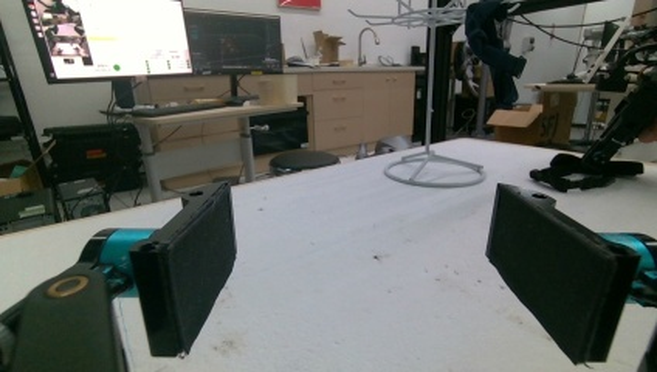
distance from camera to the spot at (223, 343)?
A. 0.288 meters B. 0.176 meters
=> B.
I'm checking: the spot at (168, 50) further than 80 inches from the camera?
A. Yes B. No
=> B.
